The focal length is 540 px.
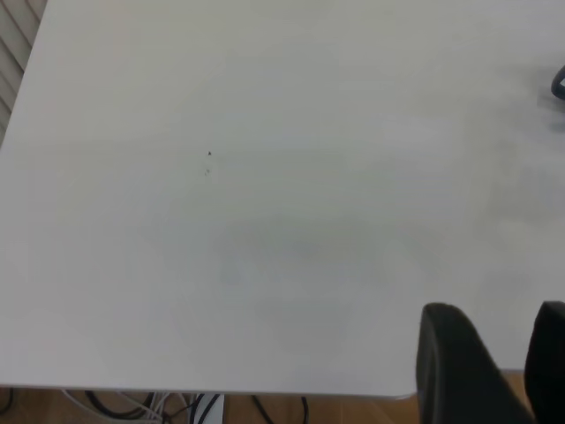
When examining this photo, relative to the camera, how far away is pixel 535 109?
56.0 centimetres

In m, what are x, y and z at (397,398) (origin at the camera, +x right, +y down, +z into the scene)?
(0.087, 0.144, 0.434)

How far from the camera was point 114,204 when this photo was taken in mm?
522

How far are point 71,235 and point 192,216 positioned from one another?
0.11 meters

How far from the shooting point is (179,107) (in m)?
0.58

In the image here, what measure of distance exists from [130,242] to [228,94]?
0.631 feet

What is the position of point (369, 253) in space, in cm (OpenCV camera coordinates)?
(7.3, 3.2, 49.0)

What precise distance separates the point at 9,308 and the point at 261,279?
221 mm

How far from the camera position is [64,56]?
613 mm

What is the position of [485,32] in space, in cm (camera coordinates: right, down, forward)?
(22.1, -20.9, 61.2)

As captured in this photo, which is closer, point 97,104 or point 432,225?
point 432,225

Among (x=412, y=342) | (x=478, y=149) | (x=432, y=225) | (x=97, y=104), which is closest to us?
(x=412, y=342)

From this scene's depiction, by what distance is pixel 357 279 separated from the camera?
18.86 inches

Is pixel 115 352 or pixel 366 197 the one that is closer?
pixel 115 352

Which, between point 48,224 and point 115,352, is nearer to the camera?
point 115,352

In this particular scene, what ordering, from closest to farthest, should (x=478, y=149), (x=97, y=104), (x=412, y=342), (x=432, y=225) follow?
(x=412, y=342) → (x=432, y=225) → (x=478, y=149) → (x=97, y=104)

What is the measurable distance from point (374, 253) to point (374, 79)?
20.5cm

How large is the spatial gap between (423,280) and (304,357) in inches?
4.92

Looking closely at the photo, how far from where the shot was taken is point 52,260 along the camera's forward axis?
497 millimetres

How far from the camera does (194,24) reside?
0.63 metres

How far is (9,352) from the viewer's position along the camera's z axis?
18.05 inches

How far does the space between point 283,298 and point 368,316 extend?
0.245 feet

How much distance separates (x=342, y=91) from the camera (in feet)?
1.90
